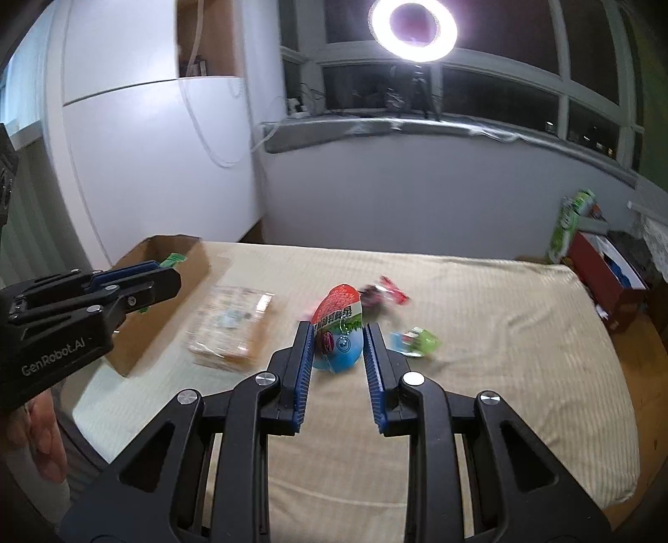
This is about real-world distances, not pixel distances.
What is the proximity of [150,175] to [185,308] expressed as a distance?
0.302 meters

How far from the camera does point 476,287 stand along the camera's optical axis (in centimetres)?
32.8

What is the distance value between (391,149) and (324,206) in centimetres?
29.6

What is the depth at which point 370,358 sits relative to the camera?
9.0 centimetres

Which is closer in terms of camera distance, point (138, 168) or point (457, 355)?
point (457, 355)

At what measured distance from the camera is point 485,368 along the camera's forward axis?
22.5 centimetres

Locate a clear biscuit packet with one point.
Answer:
(232, 326)

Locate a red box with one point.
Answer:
(606, 271)

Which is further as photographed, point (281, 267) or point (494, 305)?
point (281, 267)

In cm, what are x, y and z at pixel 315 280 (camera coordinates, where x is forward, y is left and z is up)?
(37.4, 2.9, -2.3)

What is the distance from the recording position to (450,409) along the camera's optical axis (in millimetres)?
60

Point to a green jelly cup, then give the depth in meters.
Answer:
(413,341), 0.254 meters

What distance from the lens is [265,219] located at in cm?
93.4

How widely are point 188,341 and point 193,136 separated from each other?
1.671 ft

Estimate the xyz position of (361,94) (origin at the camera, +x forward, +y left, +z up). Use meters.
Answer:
(1.228, -0.151, 0.966)

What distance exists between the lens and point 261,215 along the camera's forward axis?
90.6 cm

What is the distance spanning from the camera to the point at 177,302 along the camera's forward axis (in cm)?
33.2

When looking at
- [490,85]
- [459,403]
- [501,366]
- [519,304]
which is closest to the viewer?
[459,403]

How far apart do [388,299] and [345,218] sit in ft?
1.932

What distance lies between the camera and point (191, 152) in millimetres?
512
